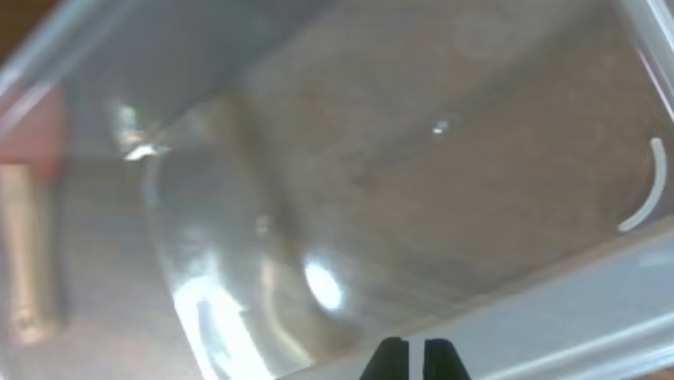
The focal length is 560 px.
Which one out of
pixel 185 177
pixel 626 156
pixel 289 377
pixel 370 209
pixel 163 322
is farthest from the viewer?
pixel 163 322

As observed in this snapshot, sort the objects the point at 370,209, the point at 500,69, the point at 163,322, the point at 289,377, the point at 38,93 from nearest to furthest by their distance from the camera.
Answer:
the point at 500,69
the point at 370,209
the point at 289,377
the point at 163,322
the point at 38,93

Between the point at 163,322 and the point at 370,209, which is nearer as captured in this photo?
the point at 370,209

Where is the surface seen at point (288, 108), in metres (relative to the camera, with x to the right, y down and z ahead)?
(-0.025, -0.044, 0.301)

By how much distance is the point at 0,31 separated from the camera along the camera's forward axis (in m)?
0.446

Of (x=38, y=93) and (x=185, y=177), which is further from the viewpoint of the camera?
(x=38, y=93)

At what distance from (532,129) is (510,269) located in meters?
0.063

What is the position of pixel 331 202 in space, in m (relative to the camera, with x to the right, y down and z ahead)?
(-0.002, 0.006, 0.292)

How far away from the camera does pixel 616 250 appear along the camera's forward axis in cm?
21.5

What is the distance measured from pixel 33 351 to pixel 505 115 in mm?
410

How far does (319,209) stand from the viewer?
29.6 cm

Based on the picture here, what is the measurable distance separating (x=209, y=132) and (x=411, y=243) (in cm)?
14.1

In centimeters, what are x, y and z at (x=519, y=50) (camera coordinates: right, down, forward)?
(7.8, -6.0, 22.8)

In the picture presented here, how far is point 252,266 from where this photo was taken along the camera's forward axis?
0.327 meters

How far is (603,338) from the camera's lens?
0.222 m

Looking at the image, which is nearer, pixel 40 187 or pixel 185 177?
pixel 185 177

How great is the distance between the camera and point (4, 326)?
0.483 meters

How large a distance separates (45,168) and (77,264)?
0.074 meters

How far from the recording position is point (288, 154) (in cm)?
30.4

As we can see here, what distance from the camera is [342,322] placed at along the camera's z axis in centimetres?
29.6

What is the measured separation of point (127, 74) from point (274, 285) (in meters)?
0.168

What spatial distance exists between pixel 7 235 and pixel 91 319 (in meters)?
0.111

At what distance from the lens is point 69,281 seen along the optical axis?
1.403ft
